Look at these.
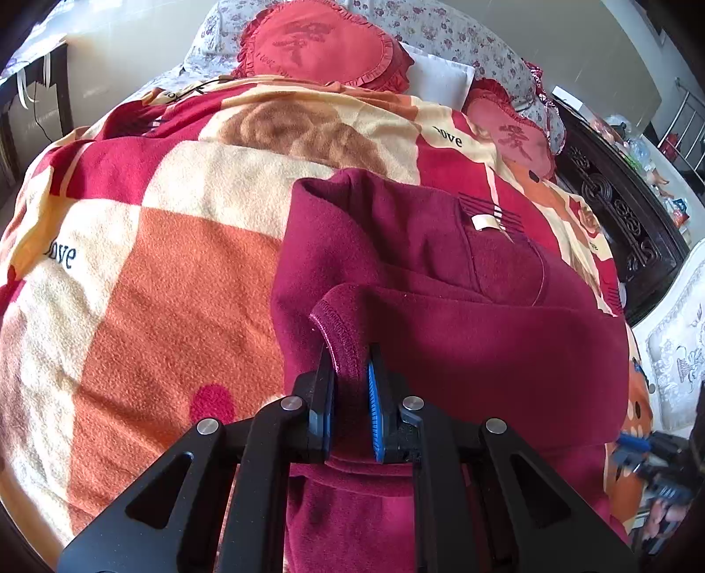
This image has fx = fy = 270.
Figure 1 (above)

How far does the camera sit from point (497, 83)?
59.2 centimetres
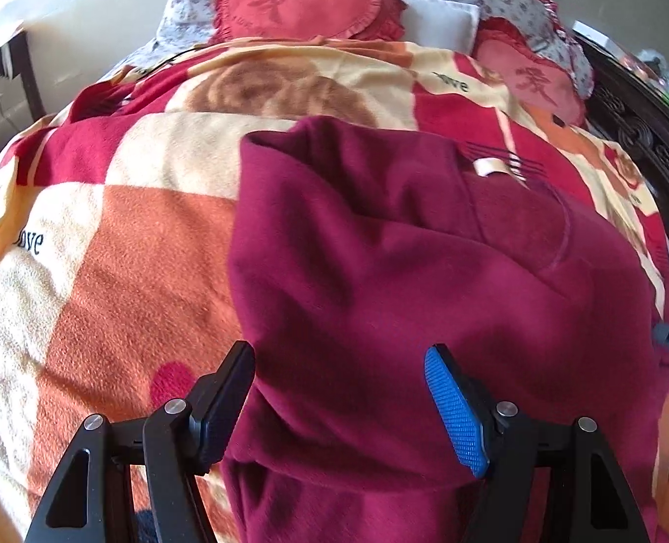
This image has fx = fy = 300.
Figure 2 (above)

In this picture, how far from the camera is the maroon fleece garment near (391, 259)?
14.0 centimetres
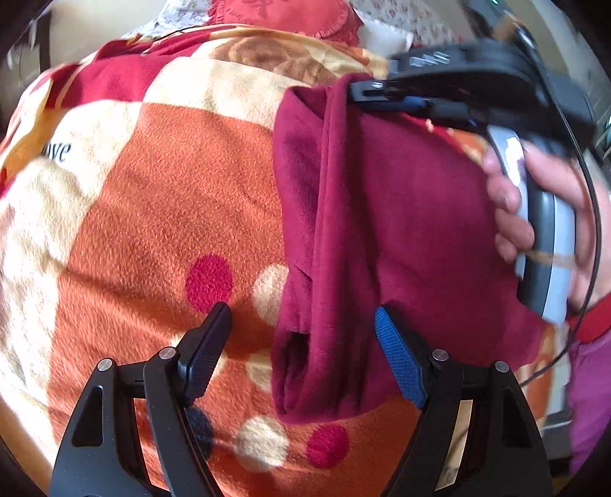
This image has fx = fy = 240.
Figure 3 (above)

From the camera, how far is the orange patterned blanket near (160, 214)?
12.2 centimetres
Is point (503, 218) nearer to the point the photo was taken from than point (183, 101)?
yes
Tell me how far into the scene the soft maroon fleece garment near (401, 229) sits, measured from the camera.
13.6 centimetres
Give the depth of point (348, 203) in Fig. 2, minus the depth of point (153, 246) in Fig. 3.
3.4 centimetres
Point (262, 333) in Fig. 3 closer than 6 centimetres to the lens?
no
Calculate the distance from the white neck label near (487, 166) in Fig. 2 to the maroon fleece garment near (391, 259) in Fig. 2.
12.9 centimetres
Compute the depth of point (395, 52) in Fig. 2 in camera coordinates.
34.5 centimetres
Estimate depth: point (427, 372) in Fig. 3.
6.5 centimetres
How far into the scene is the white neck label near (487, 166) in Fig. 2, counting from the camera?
19.8 centimetres
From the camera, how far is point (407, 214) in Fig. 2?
15.8 centimetres
